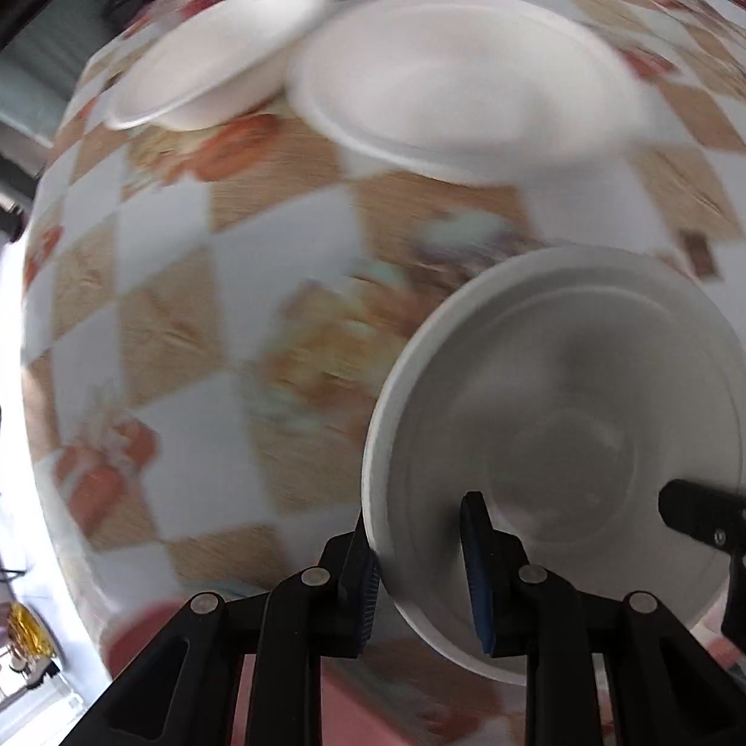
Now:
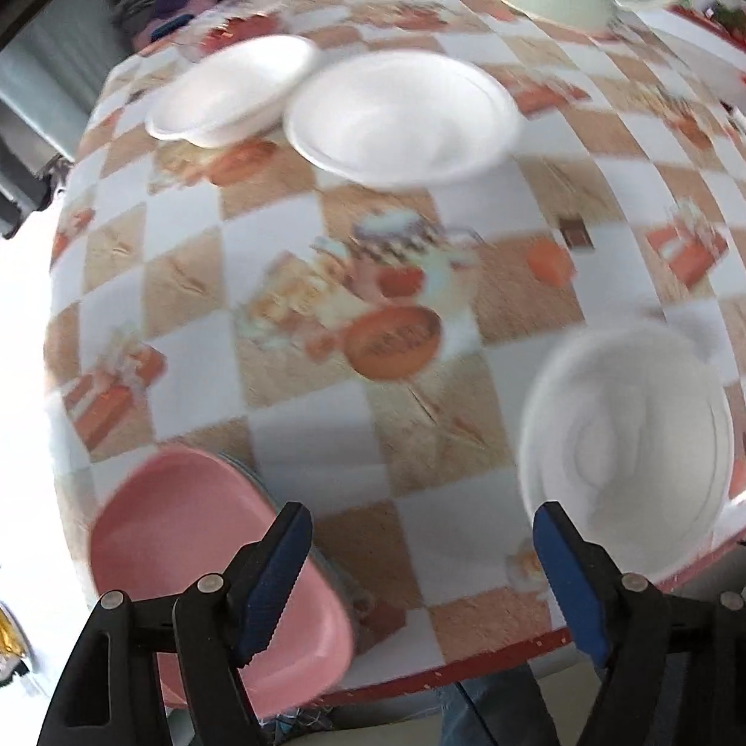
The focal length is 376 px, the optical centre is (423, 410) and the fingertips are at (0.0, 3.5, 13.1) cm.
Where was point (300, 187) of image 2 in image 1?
[323, 178]
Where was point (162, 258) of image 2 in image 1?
[139, 292]
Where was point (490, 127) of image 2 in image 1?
[598, 97]
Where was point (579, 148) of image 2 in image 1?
[686, 136]
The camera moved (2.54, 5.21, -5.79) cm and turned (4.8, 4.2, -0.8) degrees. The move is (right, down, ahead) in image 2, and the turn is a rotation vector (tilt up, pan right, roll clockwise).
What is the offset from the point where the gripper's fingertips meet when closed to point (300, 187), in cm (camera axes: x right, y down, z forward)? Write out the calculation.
In image 1: (323, 178)
Lens distortion: too large to triangulate
Depth by eye: about 19.5 cm
Right of the camera: about -7.7 cm
Down from the camera: about -13.9 cm
Offset = (right, down, depth) - fingertips = (-7.7, -13.9, 19.5) - (0.0, 3.5, 13.1) = (-7.7, -17.4, 6.4) cm
Is that point where the fingertips would close? no
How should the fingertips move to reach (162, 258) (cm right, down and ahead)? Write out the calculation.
In image 1: (139, 292)
Lens distortion: too large to triangulate
Depth by eye: about 18.7 cm
Right of the camera: about -17.2 cm
Down from the camera: about -10.0 cm
Offset = (right, down, depth) - fingertips = (-17.2, -10.0, 18.7) - (0.0, 3.5, 13.1) = (-17.2, -13.5, 5.6) cm
Is that point where the fingertips would close? no
